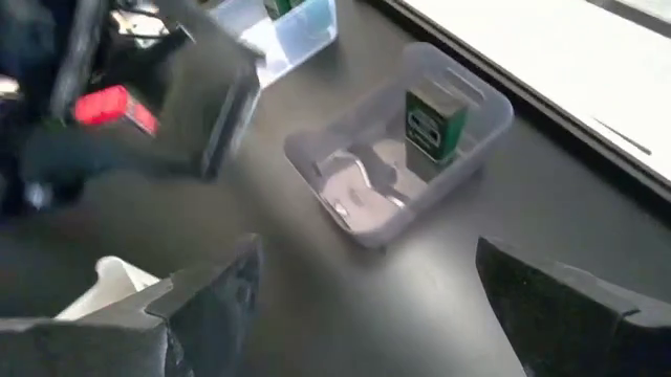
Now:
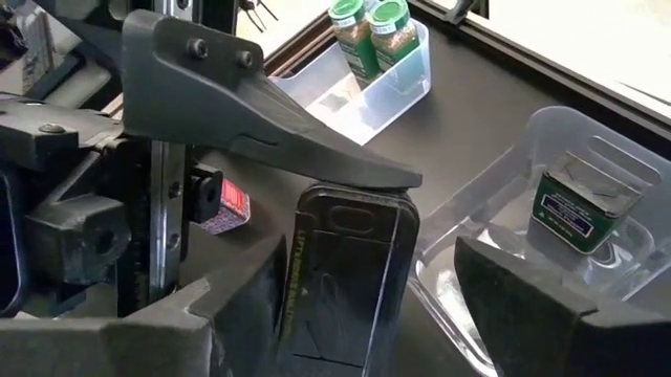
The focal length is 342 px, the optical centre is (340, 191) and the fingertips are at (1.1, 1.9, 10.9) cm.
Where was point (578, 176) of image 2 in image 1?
[427, 91]
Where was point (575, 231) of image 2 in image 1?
[430, 143]
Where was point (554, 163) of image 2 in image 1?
[413, 83]
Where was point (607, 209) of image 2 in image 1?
[443, 114]
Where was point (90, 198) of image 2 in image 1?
out of view
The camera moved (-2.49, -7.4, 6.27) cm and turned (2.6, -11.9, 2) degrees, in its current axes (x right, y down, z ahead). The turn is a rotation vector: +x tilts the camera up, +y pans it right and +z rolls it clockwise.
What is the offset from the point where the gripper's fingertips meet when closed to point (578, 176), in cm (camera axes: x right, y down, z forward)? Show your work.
Same point in image 1: (427, 91)
Lens distortion: small
With the camera's turn undone = (427, 91) rotated by (-2.6, 11.9, -2) degrees = (503, 96)
Shift in y = 96 − 176 = -80 px
Pixels from centre = 96 − 191 = -95 px
Depth = (focal length × move down − pixels from centre × move ahead) ÷ shift = (342 × (-7.4) − (-95) × 6.27) ÷ (-80) = (-2530.8 − (-595.65)) ÷ (-80) = -1935.15 ÷ (-80) = 24.2 cm
Right of the camera = (x − centre x) × depth ÷ focal length = (578 − 340) × 24.2 ÷ 342 = 16.8 cm
Down from the camera = (y − centre y) × depth ÷ focal length = (176 − 191) × 24.2 ÷ 342 = -1.1 cm
From the fingertips = (right, down, depth) − fingertips = (16.8, -1.1, 24.2) − (1.1, 1.9, 10.9) = (15.7, -3.0, 13.3) cm
Between the fingers? no
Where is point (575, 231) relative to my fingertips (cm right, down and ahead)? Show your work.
Same point in image 1: (430, 143)
Lens distortion: small
With the camera's turn undone = (430, 143) rotated by (-2.6, 11.9, -2) degrees = (509, 151)
Shift in y = 151 − 231 = -80 px
Pixels from centre = 151 − 191 = -40 px
Depth = (focal length × move down − pixels from centre × move ahead) ÷ shift = (342 × (-7.4) − (-40) × 6.27) ÷ (-80) = (-2530.8 − (-250.8)) ÷ (-80) = -2280 ÷ (-80) = 28.5 cm
Right of the camera ≈ 19.8 cm
Down from the camera ≈ 3.4 cm
From the fingertips = (right, down, depth) − fingertips = (19.8, 3.4, 28.5) − (1.1, 1.9, 10.9) = (18.7, 1.5, 17.6) cm
Between the fingers? no
